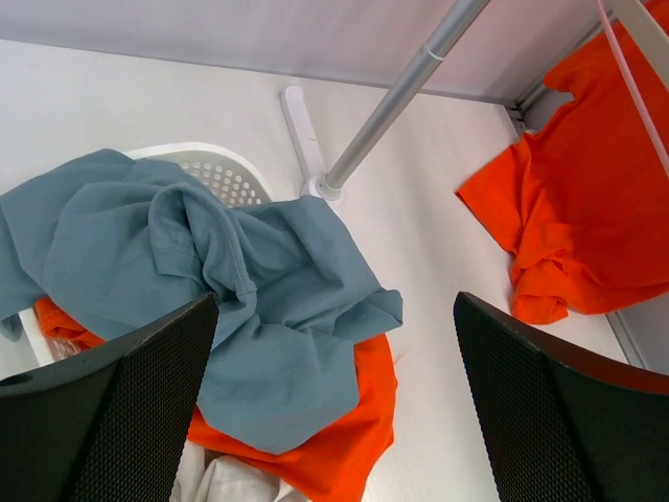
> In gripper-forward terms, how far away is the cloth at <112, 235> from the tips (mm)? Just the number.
128
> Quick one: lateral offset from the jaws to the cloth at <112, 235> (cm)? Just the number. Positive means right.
-17.1
